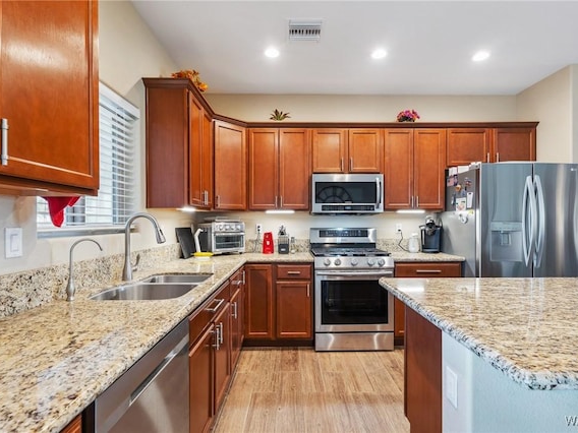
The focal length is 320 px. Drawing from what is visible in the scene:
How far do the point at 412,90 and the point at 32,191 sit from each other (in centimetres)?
383

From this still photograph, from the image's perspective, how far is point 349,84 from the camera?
143 inches

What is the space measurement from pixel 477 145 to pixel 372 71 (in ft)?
4.79

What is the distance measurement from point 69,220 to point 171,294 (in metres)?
0.71

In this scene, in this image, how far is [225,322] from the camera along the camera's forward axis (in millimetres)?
2255

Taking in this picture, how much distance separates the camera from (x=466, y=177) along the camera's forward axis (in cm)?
315

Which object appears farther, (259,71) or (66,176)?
(259,71)

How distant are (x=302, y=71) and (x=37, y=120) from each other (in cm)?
278

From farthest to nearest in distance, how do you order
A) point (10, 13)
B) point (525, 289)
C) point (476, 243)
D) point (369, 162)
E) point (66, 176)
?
1. point (369, 162)
2. point (476, 243)
3. point (525, 289)
4. point (66, 176)
5. point (10, 13)

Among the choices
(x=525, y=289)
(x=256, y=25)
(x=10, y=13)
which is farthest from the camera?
(x=256, y=25)

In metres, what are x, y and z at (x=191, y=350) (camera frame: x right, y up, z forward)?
(-0.46, -0.63, 1.52)

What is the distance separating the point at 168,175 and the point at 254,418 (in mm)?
1855

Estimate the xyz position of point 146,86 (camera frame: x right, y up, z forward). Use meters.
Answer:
(-1.10, 1.00, 2.48)

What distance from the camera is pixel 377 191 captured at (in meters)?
3.52

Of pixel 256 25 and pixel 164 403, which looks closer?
pixel 164 403

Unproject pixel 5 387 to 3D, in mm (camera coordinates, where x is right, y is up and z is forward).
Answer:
(-620, -375, 713)

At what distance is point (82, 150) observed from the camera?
1.18 m

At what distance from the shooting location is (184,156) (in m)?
2.53

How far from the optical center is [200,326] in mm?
1658

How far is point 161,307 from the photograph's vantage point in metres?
1.39

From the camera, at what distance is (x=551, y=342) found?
85 cm

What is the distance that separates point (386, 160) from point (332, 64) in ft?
3.89

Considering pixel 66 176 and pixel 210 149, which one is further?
pixel 210 149
